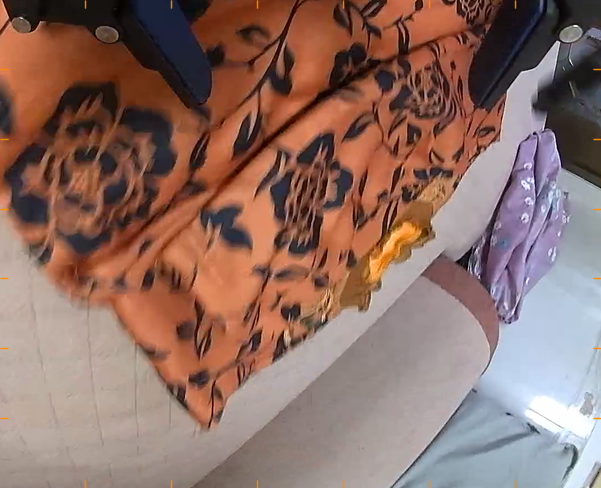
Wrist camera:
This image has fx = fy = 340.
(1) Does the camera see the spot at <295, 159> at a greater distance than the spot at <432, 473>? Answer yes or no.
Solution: No
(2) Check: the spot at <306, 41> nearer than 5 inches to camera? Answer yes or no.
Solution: No
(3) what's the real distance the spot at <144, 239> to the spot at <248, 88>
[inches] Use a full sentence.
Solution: The distance of the spot at <144, 239> from the spot at <248, 88> is about 3.5 inches.
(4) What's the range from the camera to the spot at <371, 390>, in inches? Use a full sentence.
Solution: The spot at <371, 390> is at a depth of 19.7 inches.
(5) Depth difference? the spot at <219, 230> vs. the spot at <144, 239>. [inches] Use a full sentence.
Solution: With the spot at <144, 239> set to zero depth, the spot at <219, 230> sits at 1.1 inches.
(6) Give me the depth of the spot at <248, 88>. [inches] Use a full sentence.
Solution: The distance between the lens and the spot at <248, 88> is 6.1 inches.
